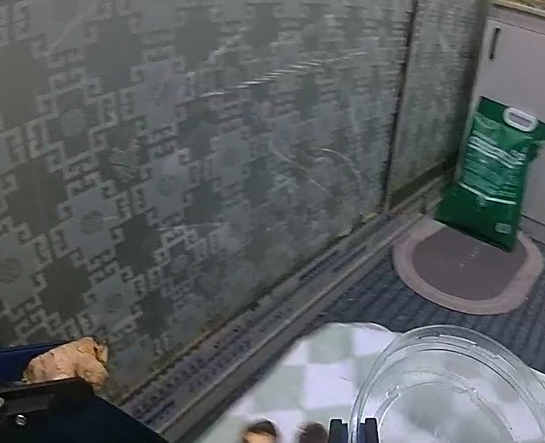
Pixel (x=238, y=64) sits 562 mm from the camera.
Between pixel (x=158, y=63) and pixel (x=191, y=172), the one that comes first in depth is pixel (x=158, y=63).
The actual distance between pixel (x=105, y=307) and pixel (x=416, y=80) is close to 887 mm.
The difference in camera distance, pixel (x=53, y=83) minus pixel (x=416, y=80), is -649 mm.
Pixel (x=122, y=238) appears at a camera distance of 519 mm.
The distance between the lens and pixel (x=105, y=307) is 524 mm.
